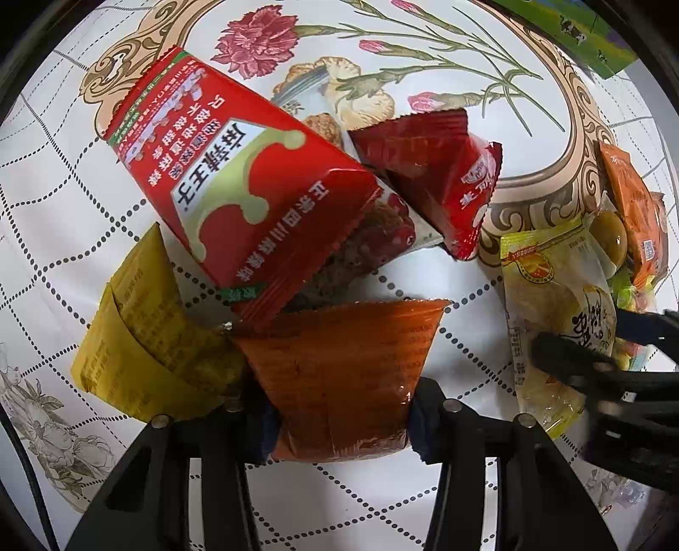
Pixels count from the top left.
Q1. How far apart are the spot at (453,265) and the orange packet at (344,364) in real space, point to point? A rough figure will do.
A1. Approximately 7 cm.

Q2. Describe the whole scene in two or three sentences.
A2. Several small wrapped packets, in red, orange, yellow and clear packaging, lie on a white covering decorated with flowers and an ornate brown border. A black gripper at the bottom is around an orange packet, with a yellow packet to its left and a large red packet with Chinese writing above it. More packets and another dark mechanical part are at the right side.

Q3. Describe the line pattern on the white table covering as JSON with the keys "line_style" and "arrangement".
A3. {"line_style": "dotted", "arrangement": "crisscrossing diamond grid"}

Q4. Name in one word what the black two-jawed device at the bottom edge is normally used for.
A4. Gripping

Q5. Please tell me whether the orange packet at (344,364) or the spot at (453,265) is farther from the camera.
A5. The spot at (453,265) lies farther out.

